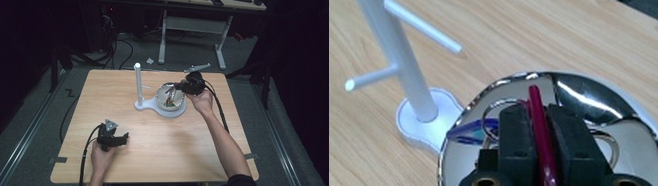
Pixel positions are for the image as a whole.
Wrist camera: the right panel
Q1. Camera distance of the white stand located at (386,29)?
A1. approx. 22.4 cm

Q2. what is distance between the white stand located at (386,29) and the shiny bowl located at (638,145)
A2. approx. 16.9 cm

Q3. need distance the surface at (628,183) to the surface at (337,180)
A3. approx. 28.7 cm

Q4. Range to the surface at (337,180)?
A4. approx. 29.7 cm

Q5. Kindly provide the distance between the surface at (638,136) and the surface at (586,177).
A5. approx. 10.6 cm

